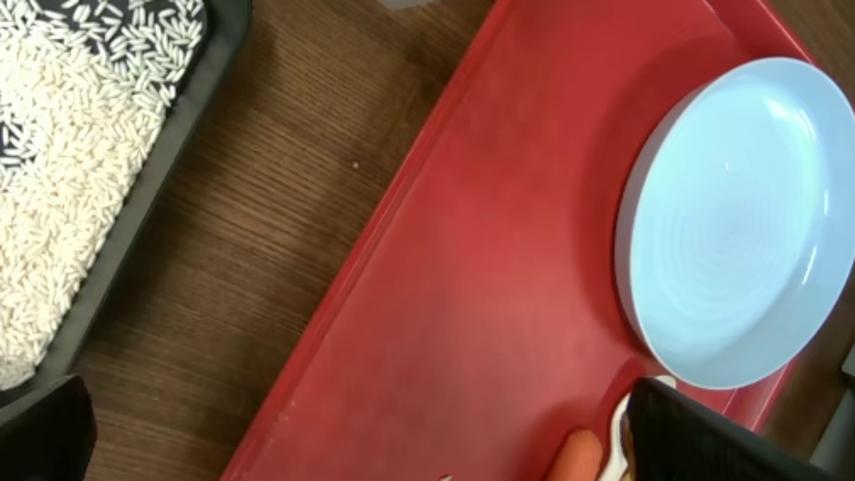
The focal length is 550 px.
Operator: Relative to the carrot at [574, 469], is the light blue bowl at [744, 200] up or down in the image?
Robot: up
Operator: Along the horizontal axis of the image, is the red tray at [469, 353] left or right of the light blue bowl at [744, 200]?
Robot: left
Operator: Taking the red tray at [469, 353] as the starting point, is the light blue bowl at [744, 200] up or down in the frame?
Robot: up
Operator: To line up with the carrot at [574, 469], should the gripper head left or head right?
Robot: right
